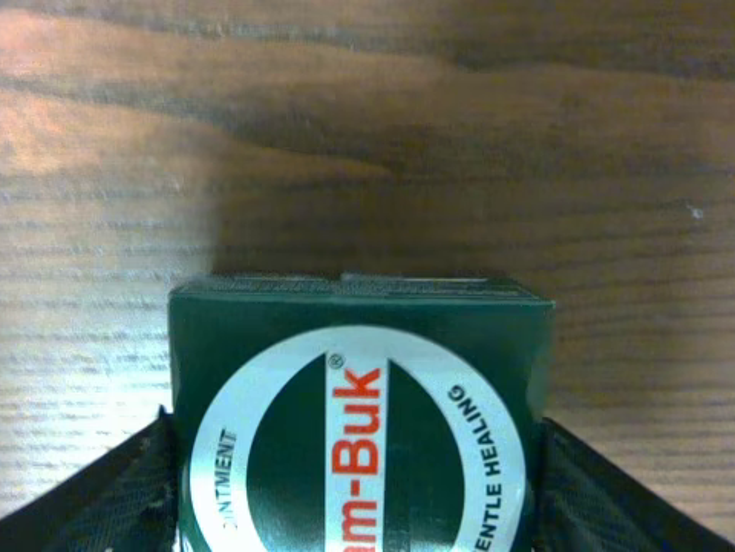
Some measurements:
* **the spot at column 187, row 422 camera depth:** 7.8 centimetres
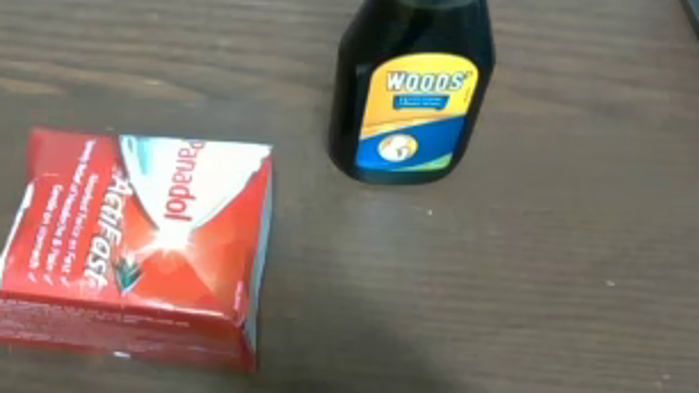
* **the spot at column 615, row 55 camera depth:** 35.3 centimetres
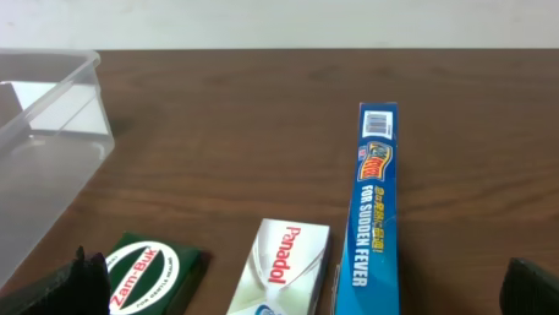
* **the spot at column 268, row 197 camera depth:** 35.0 centimetres
